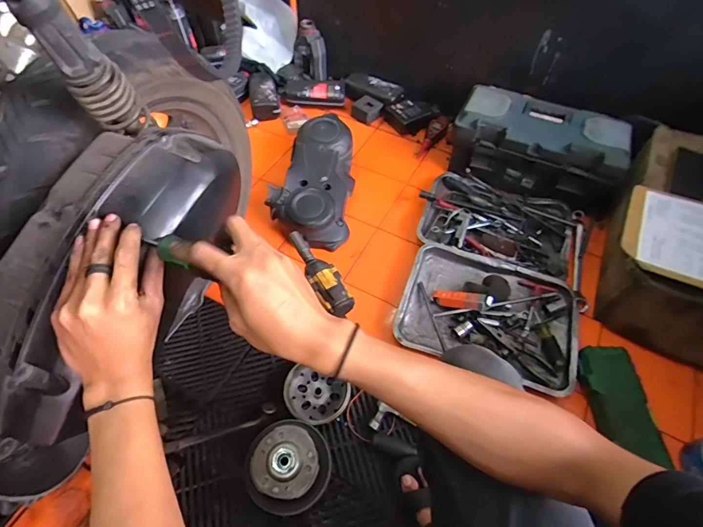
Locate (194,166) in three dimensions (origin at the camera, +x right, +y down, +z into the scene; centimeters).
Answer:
(-17.2, -10.6, 43.1)

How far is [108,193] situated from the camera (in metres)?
0.390

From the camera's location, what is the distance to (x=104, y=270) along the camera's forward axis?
340 millimetres

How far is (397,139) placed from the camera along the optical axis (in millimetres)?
1283

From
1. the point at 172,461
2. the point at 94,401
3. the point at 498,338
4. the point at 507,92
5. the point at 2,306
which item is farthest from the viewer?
the point at 507,92

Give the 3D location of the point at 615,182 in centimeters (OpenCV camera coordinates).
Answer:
(63.4, -19.5, 94.4)

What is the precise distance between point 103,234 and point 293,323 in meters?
0.196

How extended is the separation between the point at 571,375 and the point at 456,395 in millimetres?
615

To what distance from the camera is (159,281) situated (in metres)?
0.375

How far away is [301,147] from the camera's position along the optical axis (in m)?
1.100

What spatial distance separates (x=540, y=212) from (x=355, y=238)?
19.61 inches

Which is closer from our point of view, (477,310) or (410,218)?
(477,310)

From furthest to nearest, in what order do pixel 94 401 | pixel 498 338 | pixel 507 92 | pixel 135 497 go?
pixel 507 92 > pixel 498 338 > pixel 94 401 > pixel 135 497

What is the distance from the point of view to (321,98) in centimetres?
129.9

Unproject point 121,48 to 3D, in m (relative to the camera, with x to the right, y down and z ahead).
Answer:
(-0.308, -0.289, 0.525)

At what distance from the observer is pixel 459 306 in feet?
2.911

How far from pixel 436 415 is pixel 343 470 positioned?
0.500 m

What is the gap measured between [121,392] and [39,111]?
1.179 ft

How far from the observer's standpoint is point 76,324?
320 mm

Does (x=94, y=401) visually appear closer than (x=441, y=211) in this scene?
Yes

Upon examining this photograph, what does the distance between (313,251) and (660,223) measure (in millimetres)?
783

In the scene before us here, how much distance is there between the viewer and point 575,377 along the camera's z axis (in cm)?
80.6

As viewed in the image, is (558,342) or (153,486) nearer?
(153,486)
